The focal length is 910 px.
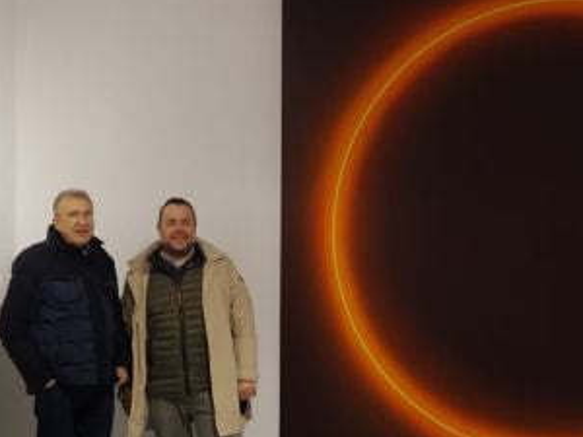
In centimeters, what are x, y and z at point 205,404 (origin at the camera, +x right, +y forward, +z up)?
(-33, 344, -71)

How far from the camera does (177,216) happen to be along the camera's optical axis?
3404 millimetres

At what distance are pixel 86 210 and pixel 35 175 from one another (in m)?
0.68

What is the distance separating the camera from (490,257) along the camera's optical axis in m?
3.71

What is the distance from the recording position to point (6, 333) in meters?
3.21

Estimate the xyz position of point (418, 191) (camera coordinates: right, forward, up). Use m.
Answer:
(0.52, 3.74, 0.11)

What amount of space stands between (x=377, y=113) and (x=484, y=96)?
44 cm

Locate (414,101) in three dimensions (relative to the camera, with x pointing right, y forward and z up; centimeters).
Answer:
(51, 376, 48)

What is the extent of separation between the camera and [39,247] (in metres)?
3.32

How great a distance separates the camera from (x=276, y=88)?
383cm

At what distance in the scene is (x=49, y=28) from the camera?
153 inches

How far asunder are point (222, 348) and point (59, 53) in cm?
146

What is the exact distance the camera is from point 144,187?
3.86 meters

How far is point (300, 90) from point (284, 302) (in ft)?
2.86

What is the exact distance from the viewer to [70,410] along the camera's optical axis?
3317 mm

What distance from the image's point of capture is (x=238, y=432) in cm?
342

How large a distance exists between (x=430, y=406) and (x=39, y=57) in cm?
219

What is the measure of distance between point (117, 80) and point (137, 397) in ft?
4.38
